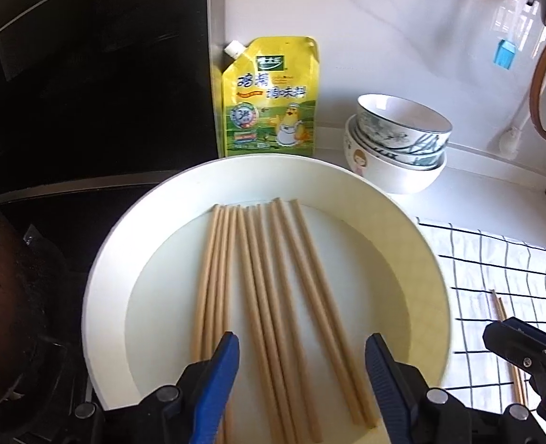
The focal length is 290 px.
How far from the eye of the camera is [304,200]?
317 mm

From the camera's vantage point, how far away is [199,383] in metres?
0.080

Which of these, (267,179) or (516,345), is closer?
(516,345)

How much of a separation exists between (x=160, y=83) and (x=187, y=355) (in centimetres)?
28.0

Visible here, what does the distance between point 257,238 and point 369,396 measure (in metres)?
0.180

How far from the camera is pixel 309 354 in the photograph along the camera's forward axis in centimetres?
21.8

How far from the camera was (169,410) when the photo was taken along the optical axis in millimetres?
65

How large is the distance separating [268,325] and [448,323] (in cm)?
14.5

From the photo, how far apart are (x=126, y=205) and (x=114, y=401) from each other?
0.267 m

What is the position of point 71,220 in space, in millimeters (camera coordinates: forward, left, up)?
(342, 286, 14)

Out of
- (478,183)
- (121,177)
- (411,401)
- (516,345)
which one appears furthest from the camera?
(478,183)

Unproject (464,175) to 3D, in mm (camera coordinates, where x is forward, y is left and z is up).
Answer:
(432, -331, 95)

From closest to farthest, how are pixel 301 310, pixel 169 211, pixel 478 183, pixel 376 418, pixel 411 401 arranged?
pixel 411 401 < pixel 376 418 < pixel 301 310 < pixel 169 211 < pixel 478 183

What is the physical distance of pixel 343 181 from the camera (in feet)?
0.933

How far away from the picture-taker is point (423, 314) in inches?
8.64

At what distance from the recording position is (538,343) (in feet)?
0.312

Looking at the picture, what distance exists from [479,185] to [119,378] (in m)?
0.570

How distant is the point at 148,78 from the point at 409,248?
32.6cm

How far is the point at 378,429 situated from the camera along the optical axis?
0.168 m

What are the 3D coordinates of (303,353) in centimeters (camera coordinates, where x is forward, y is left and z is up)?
(21.7, -2.3, -10.5)

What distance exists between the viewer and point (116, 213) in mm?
347

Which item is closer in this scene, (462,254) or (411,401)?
(411,401)

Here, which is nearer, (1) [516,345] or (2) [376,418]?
(1) [516,345]
